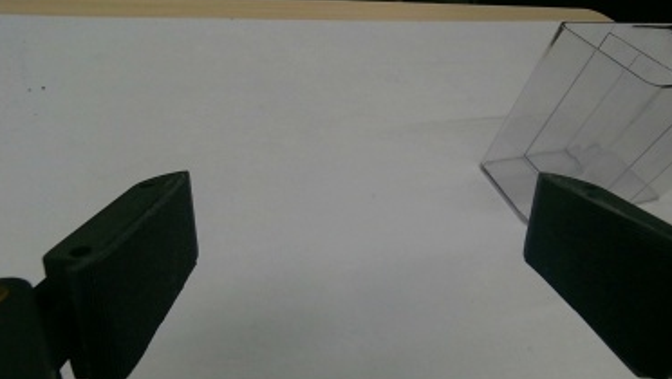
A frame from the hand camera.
closer one? the spot at pixel [317, 112] / the spot at pixel [479, 27]

The spot at pixel [317, 112].

Report the depth value at the spot at pixel [501, 233]. Answer in cm.

Around 23.6 cm.

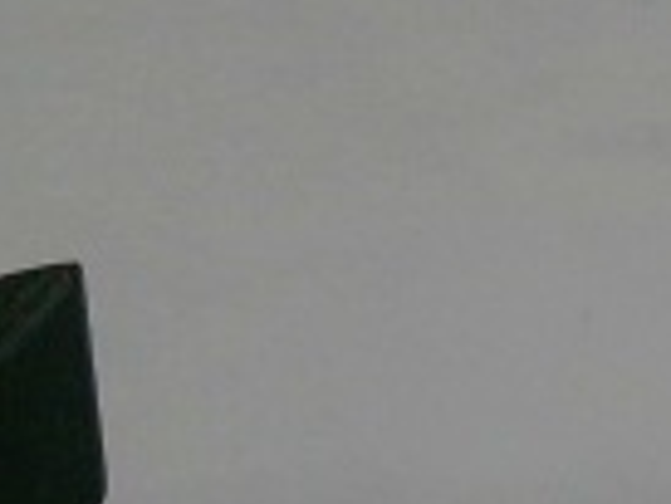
closer one? the spot at pixel [595, 256] / the spot at pixel [296, 61]

The spot at pixel [595, 256].

Report the depth value at the spot at pixel [364, 398]. Answer in cm.

Around 21.3 cm.

